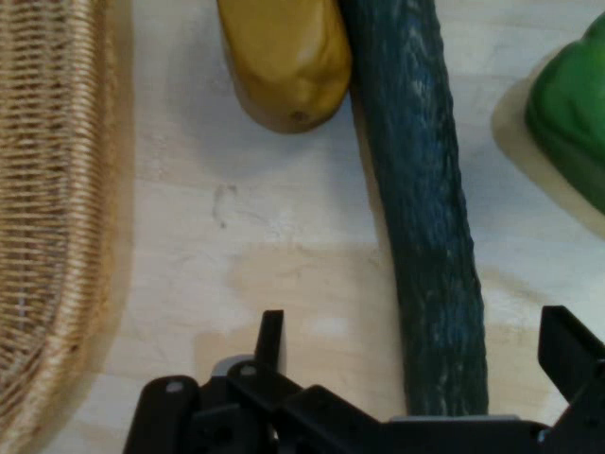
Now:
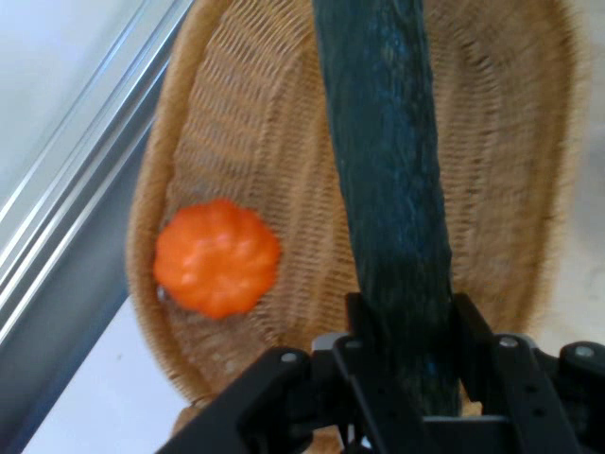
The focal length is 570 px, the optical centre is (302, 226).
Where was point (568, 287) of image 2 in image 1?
[194, 221]
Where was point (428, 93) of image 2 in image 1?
moved
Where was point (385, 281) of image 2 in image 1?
moved
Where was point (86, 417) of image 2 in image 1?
out of view
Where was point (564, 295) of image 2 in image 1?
[192, 232]
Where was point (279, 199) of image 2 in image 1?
out of view
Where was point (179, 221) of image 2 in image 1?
out of view
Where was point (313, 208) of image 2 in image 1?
out of view
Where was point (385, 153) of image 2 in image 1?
moved
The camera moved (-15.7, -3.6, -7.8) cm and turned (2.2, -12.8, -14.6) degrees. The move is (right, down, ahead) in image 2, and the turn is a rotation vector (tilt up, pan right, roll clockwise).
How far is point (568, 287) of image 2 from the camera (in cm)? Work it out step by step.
In image 1: (194, 221)
Lens distortion: small
Corrected for the turn = (194, 221) rotated by (-2.2, 12.8, 14.6) degrees = (323, 232)
Shift in x = 323 - 568 = -245 px
Pixels from centre = 323 - 302 = 21 px
Depth = (focal length × move right - pixels from centre × move ahead) / shift = (570 × (-15.7) - 21 × (-7.8)) / (-245) = (-8949 - (-163.8)) / (-245) = -8785.2 / (-245) = 35.9 cm
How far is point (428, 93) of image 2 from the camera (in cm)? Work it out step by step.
In image 1: it moved, so can't triangulate
Estimated depth ≈ 15.5 cm
